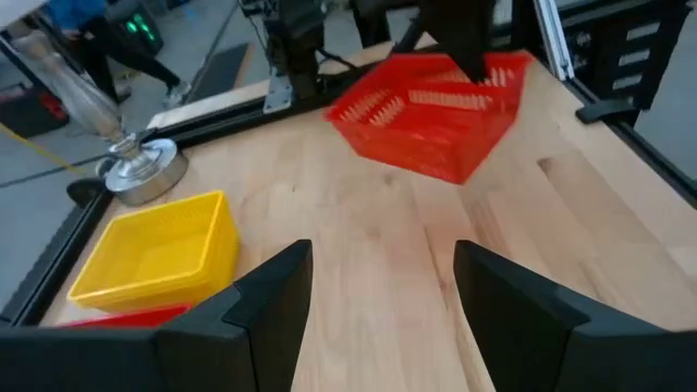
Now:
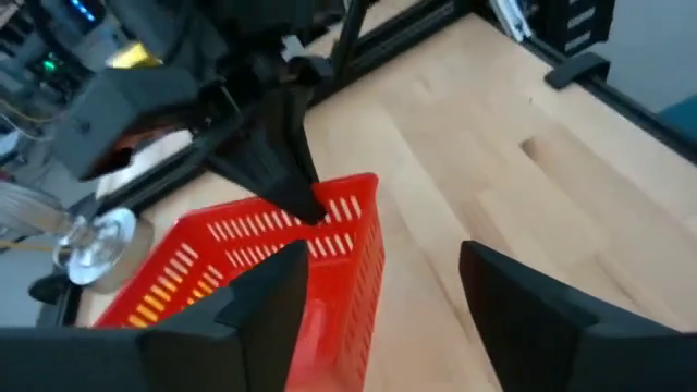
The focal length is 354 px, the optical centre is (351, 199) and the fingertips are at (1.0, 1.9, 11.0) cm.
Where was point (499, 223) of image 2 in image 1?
[500, 220]
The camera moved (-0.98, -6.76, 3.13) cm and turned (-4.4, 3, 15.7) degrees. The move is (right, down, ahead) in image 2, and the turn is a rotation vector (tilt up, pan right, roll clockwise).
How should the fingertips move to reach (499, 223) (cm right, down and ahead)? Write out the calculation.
Match in image 1: (500, 220)
Lens distortion: small
Corrected for the turn = (500, 220) rotated by (4.4, -3, -15.7) degrees = (476, 155)
Shift in y = 155 - 223 = -68 px
Pixels from centre = 155 - 199 = -44 px
Depth = (focal length * move down - pixels from centre * move ahead) / shift = (354 * (-6.76) - (-44) * 3.13) / (-68) = (-2393.04 - (-137.72)) / (-68) = -2255.32 / (-68) = 33.2 cm
Right of the camera = (x - centre x) * depth / focal length = (499 - 351) * 33.2 / 354 = 13.9 cm
Down from the camera = (y - centre y) * depth / focal length = (223 - 199) * 33.2 / 354 = 2.3 cm
From the fingertips = (right, down, depth) - fingertips = (13.9, 2.3, 33.2) - (1.0, 1.9, 11.0) = (12.9, 0.4, 22.2) cm
Would closing now pinch that exact spot? no
